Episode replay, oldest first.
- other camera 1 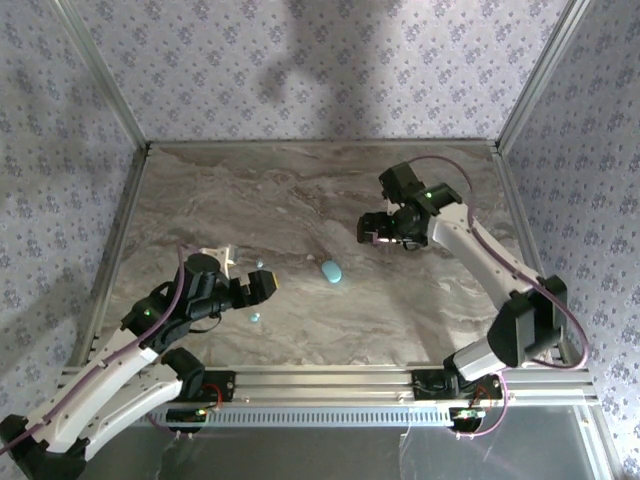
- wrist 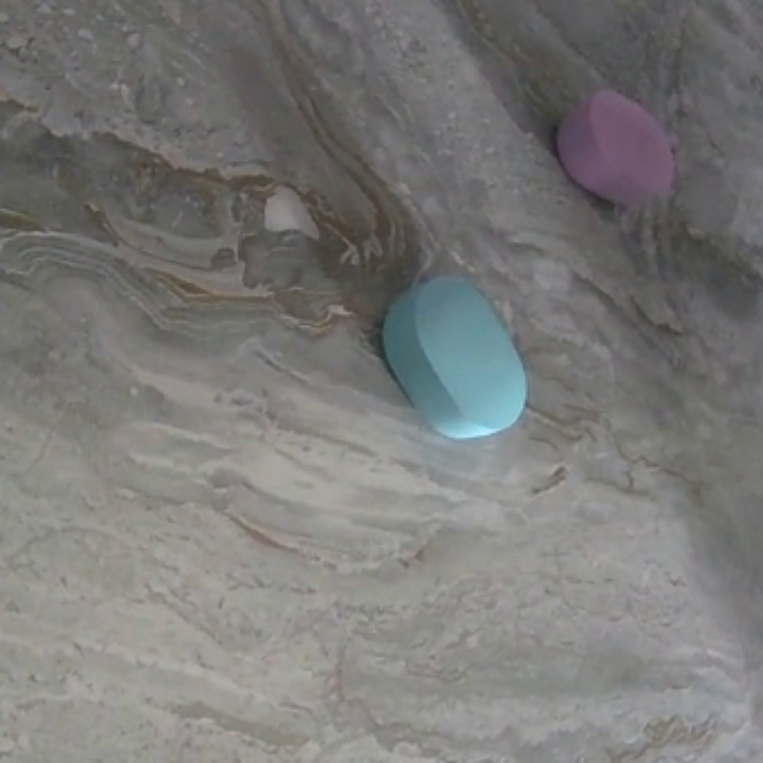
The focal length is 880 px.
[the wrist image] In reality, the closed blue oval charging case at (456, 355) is 4.4 cm wide.
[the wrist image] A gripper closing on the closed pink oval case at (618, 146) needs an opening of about 5.6 cm.
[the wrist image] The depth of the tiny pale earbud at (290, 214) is 30.5 cm.
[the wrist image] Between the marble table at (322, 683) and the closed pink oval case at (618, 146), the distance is 26.7 cm.
